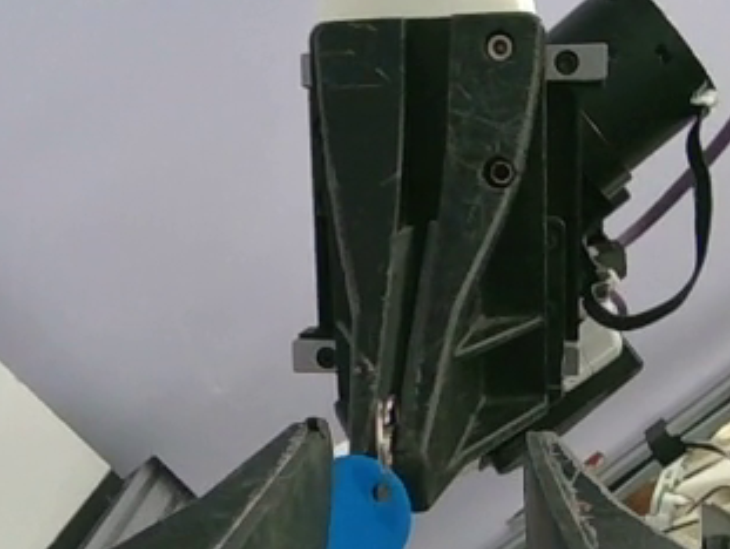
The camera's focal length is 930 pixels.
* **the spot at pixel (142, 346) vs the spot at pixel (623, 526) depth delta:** 0.780 metres
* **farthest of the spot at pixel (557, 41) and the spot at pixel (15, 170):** The spot at pixel (15, 170)
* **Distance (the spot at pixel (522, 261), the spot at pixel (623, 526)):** 0.140 metres
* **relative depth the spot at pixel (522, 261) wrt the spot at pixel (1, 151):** -0.609 metres
